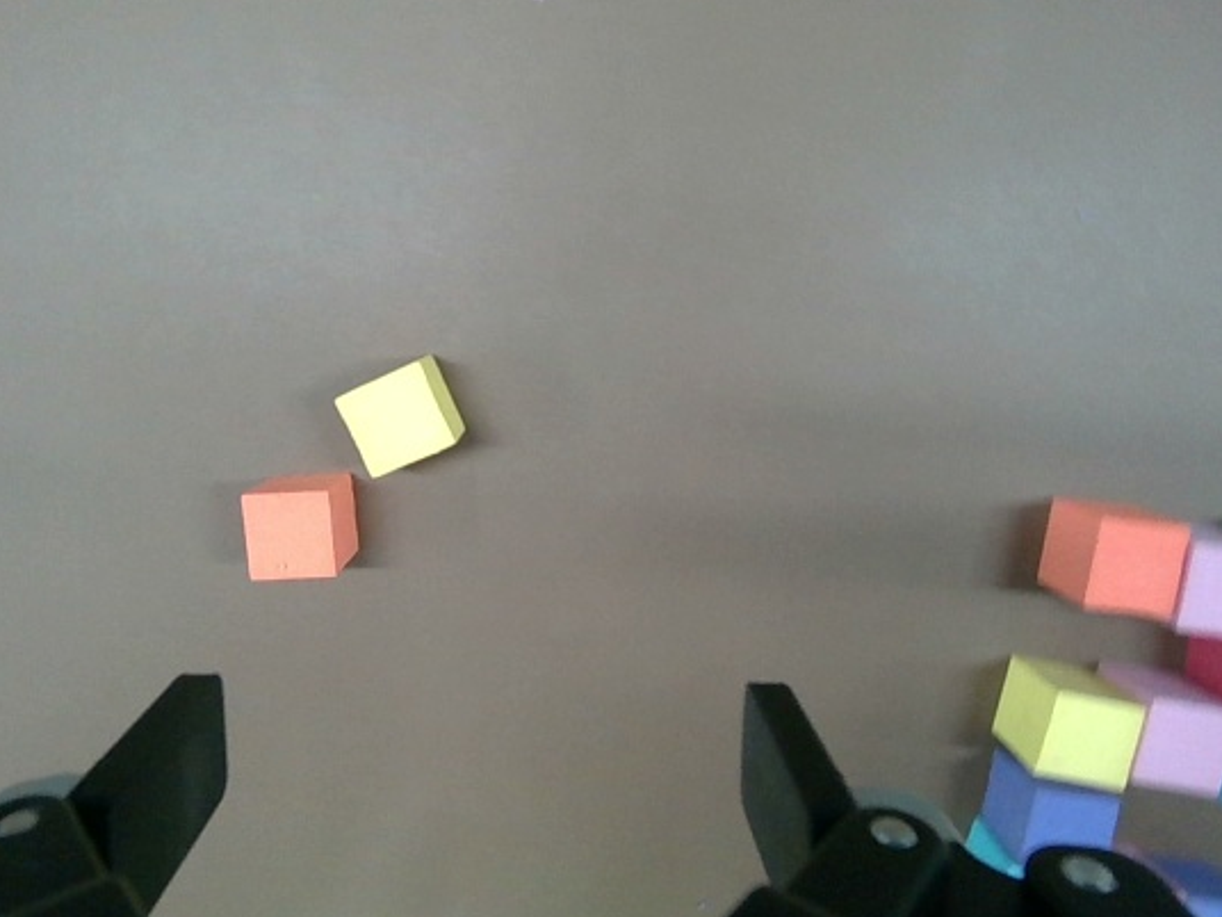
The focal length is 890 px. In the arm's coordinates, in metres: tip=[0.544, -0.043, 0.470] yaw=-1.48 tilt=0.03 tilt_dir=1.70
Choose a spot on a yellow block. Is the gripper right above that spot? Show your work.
Yellow block: at (404, 420)
Where the gripper would land: (546, 422)
Error right in the image ≈ -0.091 m
Error up in the image ≈ 0.010 m
Image right, in the arm's axes = (cos(yaw), sin(yaw)) = (cos(-1.48), sin(-1.48)) = (0.091, -0.996)
Image up, in the arm's axes = (-sin(yaw), cos(yaw)) = (0.996, 0.091)
Move = error right × image right + error up × image up = -0.091 × (0.091, -0.996) + 0.010 × (0.996, 0.091) = (0.002, 0.092) m
Target = tip + move = (0.544, -0.043) + (0.002, 0.092) = (0.546, 0.049) m
Length of the move = √(0.002² + 0.092²) = 0.092 m
Lined up (within 0.02 m)? 0.092 ≥ 0.02, so no
